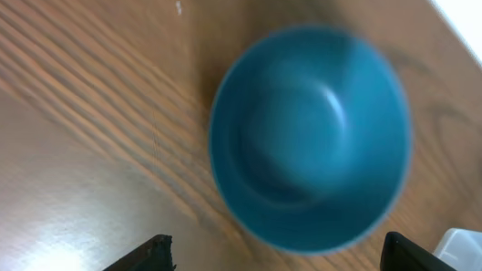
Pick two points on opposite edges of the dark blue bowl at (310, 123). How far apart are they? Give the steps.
Real span ≈ 16.9 cm
Edge pixels: (310, 26), (310, 254)
Apparent span = 254 - 26 = 228 px
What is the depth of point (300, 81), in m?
0.279
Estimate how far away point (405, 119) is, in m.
0.246
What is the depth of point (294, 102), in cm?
27.9
